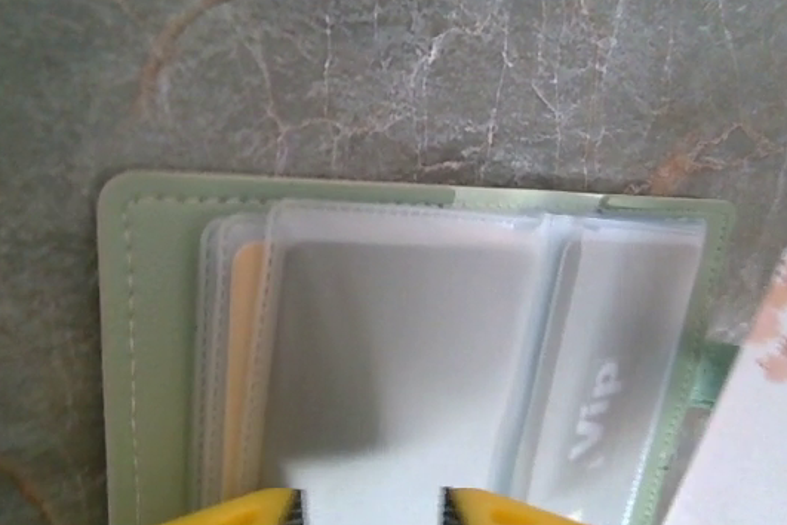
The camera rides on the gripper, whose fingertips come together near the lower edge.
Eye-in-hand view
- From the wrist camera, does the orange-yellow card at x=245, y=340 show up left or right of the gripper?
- left
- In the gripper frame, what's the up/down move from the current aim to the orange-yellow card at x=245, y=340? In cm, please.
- up 2.6 centimetres
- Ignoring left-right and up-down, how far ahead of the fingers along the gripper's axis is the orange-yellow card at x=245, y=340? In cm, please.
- 1.0 centimetres
